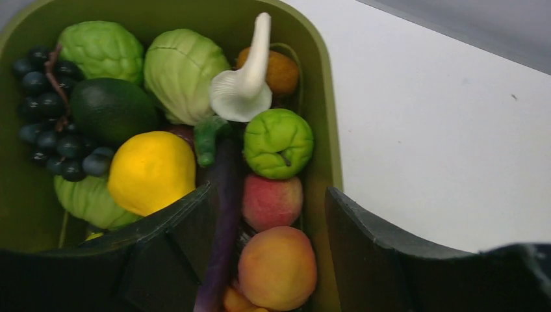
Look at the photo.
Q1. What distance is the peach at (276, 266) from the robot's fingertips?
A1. 11.0 cm.

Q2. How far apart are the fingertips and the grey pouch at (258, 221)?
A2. I can't spot any grey pouch.

